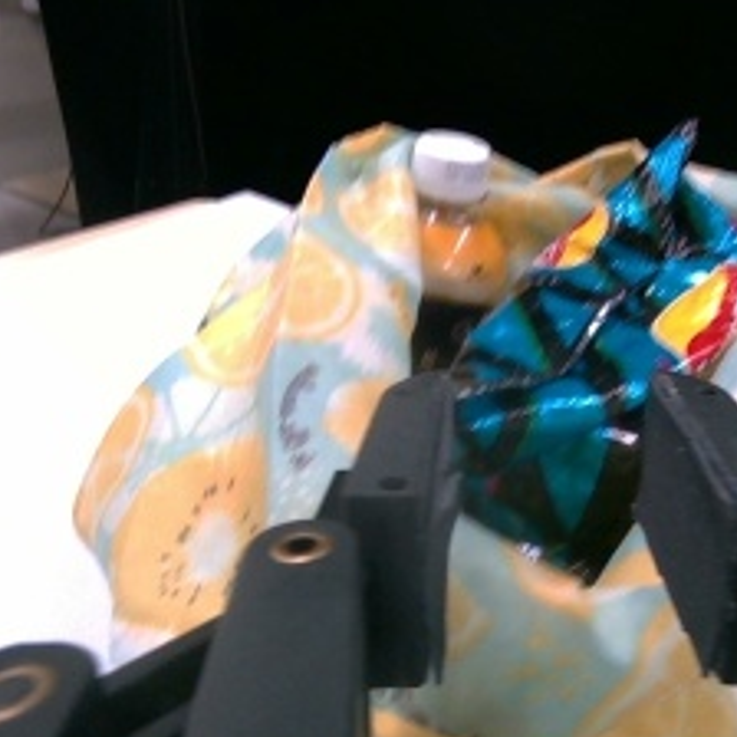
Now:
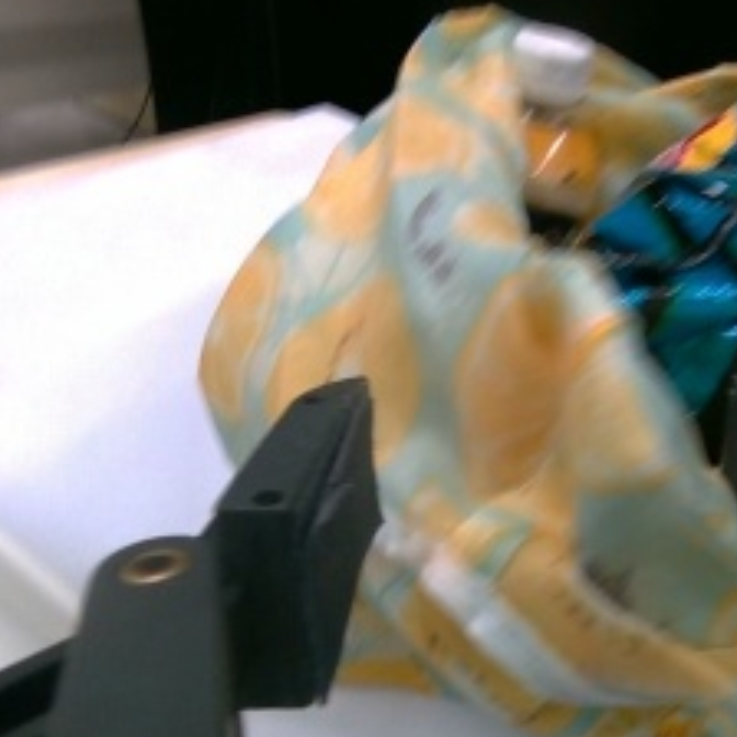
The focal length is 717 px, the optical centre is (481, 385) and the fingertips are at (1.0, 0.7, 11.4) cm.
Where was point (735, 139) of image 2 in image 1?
[604, 233]
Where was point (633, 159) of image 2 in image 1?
[532, 244]
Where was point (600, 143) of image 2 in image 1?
[502, 231]
